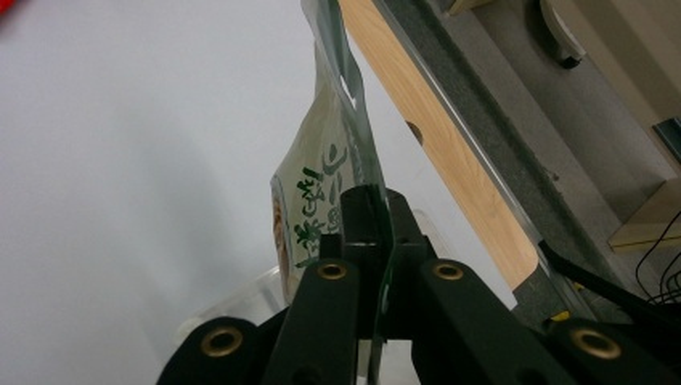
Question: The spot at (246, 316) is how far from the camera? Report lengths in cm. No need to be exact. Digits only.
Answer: 33

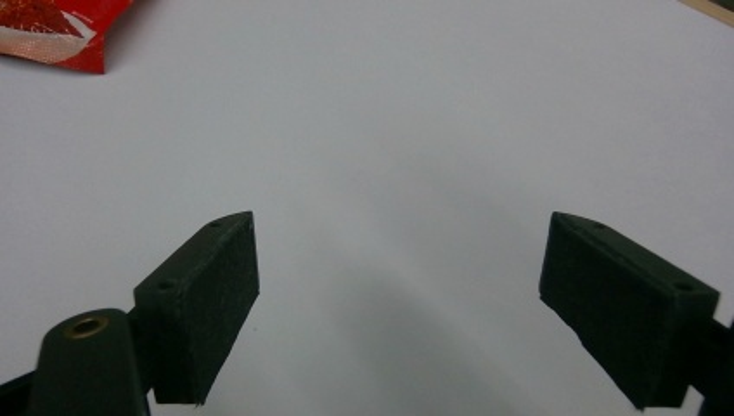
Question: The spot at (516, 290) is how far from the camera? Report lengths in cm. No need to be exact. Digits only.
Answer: 15

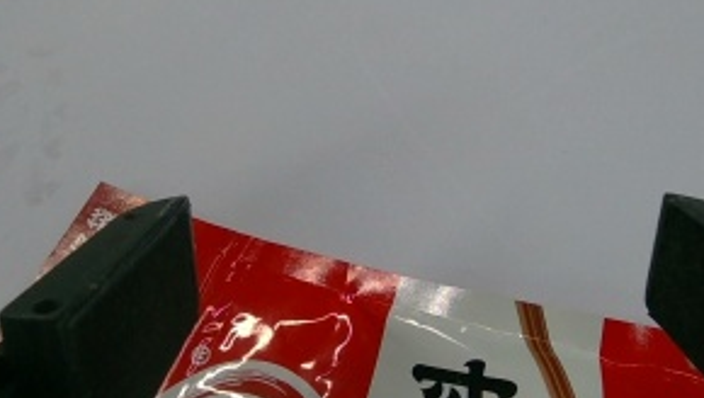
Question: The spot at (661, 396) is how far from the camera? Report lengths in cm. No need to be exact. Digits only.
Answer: 13

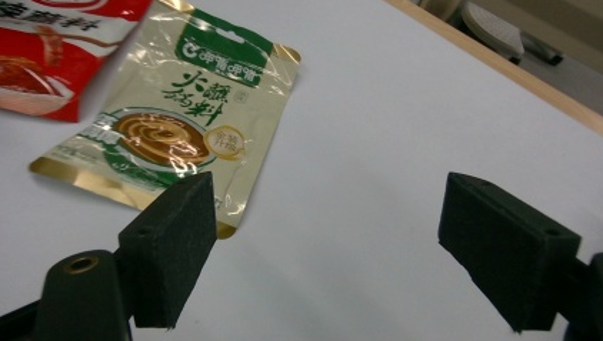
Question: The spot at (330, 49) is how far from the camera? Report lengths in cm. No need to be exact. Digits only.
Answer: 32

